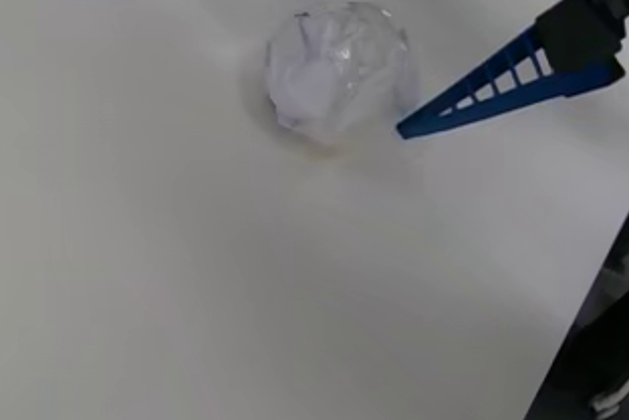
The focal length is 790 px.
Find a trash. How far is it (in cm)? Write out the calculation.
Location: (331, 67)
Edges: (321, 6), (353, 127)
Size in the image = √((353 − 321)² + (127 − 6)²) = 125 px
Actual size ≈ 6.1 cm
Depth = focal length × actual size ÷ size in the image = 790 × 6.1 ÷ 125 = 38.6 cm
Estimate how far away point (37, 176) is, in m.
0.310
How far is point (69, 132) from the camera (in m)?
0.330
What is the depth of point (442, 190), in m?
0.444
